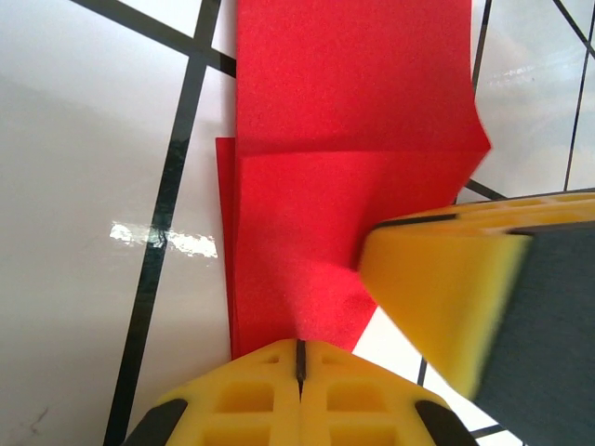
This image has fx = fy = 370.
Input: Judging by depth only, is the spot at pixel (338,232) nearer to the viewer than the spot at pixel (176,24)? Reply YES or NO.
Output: NO
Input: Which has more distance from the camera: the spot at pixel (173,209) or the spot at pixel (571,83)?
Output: spot at pixel (571,83)
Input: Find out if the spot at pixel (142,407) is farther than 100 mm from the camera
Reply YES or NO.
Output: NO
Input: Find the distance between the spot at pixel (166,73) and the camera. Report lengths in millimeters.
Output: 73
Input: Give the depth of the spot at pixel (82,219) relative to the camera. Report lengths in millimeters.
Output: 66
